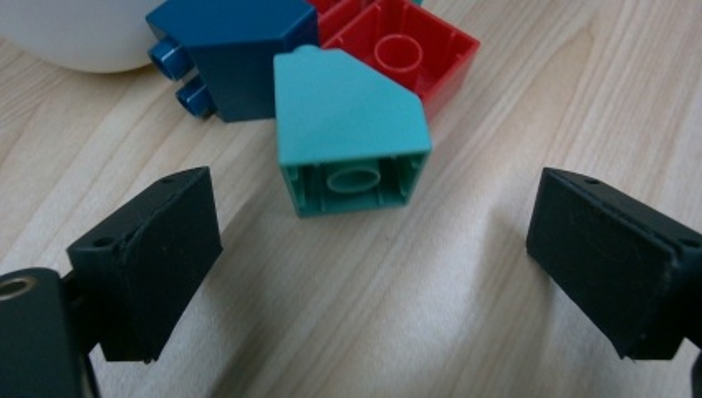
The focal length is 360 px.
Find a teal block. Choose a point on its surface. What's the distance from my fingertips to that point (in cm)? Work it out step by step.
Where the fingertips would meet: pixel (366, 183), depth ≈ 10.8 cm
Teal block: pixel (355, 140), depth ≈ 7.5 cm
Ahead = object depth − fingertip depth = 7.5 − 10.8 = -3.3 cm
Right of the fingertips ≈ -0.4 cm
Down from the fingertips ≈ -0.8 cm
Distance = √(ahead² + right² + down²) = √((-3.3)² + (-0.4)² + (-0.8)²) = 3.4 cm
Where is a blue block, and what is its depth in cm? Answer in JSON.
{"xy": [222, 37], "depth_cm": 8.7}
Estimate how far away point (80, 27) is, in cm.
9.4
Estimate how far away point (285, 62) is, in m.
0.079
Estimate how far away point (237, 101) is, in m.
0.105
